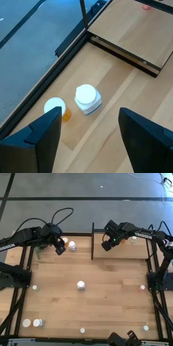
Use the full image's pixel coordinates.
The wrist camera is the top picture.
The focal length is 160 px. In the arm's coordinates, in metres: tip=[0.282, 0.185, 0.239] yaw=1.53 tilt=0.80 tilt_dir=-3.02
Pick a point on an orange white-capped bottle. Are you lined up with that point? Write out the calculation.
Orange white-capped bottle: at (51, 103)
Spot straight below the gripper: (102, 145)
Error right in the image ≈ -0.094 m
Error up in the image ≈ 0.077 m
Image right, in the arm's axes = (cos(yaw), sin(yaw)) = (cos(1.53), sin(1.53)) = (0.041, 0.999)
Image up, in the arm's axes = (-sin(yaw), cos(yaw)) = (-0.999, 0.041)
Move = error right * image right + error up * image up = -0.094 * (0.041, 0.999) + 0.077 * (-0.999, 0.041) = (-0.081, -0.091) m
New position = tip + move = (0.282, 0.185) + (-0.081, -0.091) = (0.201, 0.094) m
Length of the move = sqrt((-0.081)^2 + (-0.091)^2) = 0.122 m
Lined up (within 0.02 m)? 0.122 >= 0.02, so no
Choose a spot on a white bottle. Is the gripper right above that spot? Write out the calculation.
White bottle: at (86, 98)
Spot straight below the gripper: (102, 145)
Error right in the image ≈ -0.020 m
Error up in the image ≈ 0.076 m
Image right, in the arm's axes = (cos(yaw), sin(yaw)) = (cos(1.53), sin(1.53)) = (0.041, 0.999)
Image up, in the arm's axes = (-sin(yaw), cos(yaw)) = (-0.999, 0.041)
Move = error right * image right + error up * image up = -0.020 * (0.041, 0.999) + 0.076 * (-0.999, 0.041) = (-0.077, -0.017) m
New position = tip + move = (0.282, 0.185) + (-0.077, -0.017) = (0.205, 0.168) m
Length of the move = sqrt((-0.077)^2 + (-0.017)^2) = 0.079 m
Lined up (within 0.02 m)? 0.079 >= 0.02, so no
